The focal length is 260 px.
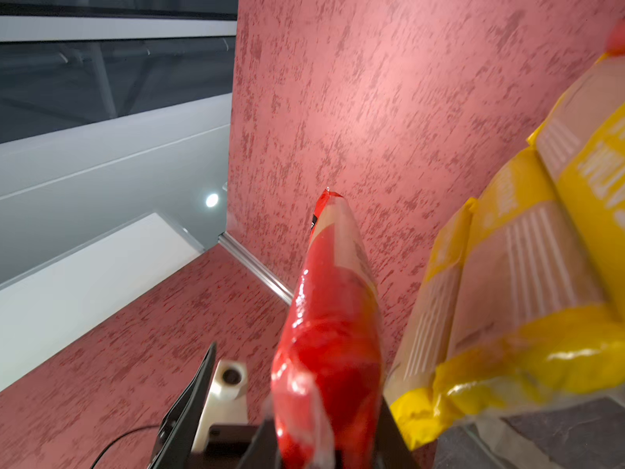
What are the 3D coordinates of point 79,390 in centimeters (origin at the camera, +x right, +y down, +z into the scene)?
(-56.1, 35.2, 67.0)

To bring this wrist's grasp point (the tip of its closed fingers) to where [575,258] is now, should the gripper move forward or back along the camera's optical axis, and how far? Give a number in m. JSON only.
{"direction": "forward", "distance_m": 0.023}

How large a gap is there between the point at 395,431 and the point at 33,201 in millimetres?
2064

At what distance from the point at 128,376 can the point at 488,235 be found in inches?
34.11

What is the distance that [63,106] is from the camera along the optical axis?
5.549 feet

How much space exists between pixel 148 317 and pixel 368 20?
2.913ft

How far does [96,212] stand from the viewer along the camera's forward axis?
5.833ft

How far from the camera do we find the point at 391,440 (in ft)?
0.201

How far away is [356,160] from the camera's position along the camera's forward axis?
1.789ft

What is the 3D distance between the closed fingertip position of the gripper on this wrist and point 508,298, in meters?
0.107

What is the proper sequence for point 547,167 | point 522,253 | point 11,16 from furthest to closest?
1. point 11,16
2. point 547,167
3. point 522,253

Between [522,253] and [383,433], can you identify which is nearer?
[383,433]

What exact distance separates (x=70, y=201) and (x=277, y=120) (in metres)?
1.680

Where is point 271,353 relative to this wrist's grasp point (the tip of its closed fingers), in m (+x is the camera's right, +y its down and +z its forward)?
(-0.129, 0.299, 0.742)

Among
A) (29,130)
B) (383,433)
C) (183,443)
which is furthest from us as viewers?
(29,130)

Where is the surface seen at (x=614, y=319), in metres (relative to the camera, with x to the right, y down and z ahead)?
(0.103, 0.027, 0.086)

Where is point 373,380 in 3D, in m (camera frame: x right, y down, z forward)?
(0.014, 0.032, 0.062)

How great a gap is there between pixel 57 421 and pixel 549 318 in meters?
0.924

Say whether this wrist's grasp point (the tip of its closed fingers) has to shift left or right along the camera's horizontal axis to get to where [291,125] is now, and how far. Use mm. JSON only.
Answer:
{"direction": "left", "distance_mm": 48}

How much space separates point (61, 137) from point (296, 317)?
193.0cm

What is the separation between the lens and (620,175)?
4.29 inches

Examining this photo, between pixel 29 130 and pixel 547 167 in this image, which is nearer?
pixel 547 167

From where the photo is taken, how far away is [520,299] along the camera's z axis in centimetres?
12.5

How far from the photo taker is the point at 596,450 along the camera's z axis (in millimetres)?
396

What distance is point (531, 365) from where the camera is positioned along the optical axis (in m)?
0.101

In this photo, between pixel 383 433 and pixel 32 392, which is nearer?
pixel 383 433

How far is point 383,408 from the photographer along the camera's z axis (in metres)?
0.070
